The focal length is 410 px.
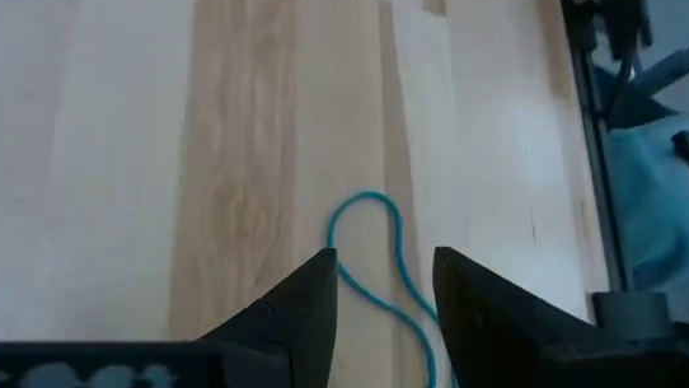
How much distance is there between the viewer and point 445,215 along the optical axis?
20.2 centimetres

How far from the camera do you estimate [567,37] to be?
272 millimetres

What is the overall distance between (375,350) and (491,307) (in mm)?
112

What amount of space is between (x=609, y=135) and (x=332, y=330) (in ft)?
0.842

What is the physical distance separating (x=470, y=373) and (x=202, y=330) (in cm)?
10.6

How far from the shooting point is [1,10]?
0.506 feet

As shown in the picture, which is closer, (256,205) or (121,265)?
(121,265)

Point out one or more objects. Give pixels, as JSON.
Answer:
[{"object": "blue band", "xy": [397, 234]}]

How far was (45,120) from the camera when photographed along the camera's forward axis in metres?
0.150

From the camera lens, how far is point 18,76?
151mm

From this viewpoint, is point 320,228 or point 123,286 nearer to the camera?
point 123,286

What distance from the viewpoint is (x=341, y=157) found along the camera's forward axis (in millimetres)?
190

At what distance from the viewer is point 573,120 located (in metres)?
0.254

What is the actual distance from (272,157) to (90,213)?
0.071 m

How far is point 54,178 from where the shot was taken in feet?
0.482

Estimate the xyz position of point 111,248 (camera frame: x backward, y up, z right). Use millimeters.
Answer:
(-148, -20, -83)

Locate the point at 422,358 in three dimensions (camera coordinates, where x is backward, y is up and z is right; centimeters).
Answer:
(-18.0, -7.2, 3.4)

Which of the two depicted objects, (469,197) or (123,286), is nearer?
(123,286)
